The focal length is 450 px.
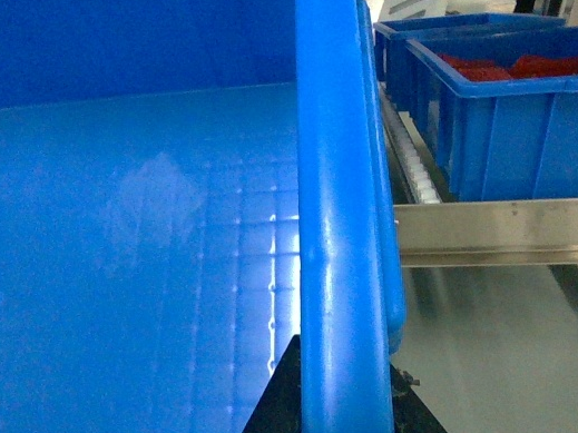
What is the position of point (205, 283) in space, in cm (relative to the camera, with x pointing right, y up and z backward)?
(-4.7, -3.8, -25.2)

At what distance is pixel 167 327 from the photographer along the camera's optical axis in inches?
9.57

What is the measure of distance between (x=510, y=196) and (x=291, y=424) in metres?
0.636

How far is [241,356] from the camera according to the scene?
0.235m

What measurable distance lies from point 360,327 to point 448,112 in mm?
609

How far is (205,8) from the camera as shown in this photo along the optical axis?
259 mm

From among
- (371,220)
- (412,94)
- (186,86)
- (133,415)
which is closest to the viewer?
(371,220)

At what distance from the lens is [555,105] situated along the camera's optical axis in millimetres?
539

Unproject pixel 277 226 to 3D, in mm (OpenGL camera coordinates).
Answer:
(-7, -7, -275)

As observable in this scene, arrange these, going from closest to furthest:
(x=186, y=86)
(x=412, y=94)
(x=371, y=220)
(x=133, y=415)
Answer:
(x=371, y=220), (x=133, y=415), (x=186, y=86), (x=412, y=94)

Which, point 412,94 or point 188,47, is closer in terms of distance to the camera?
point 188,47

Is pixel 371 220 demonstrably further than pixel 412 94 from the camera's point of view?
No

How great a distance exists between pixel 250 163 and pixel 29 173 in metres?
0.159

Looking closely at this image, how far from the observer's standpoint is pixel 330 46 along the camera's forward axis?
0.370ft

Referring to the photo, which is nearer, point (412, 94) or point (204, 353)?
point (204, 353)

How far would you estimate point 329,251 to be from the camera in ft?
0.290

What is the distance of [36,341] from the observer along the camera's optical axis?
0.818 feet

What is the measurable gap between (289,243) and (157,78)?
0.144 m

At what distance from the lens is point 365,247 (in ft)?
0.290

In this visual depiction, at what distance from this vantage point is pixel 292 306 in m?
0.290

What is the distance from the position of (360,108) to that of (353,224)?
0.097 feet

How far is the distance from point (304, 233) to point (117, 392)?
0.648 ft

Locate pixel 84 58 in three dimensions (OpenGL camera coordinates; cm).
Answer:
(-13.7, 10.6, -30.4)
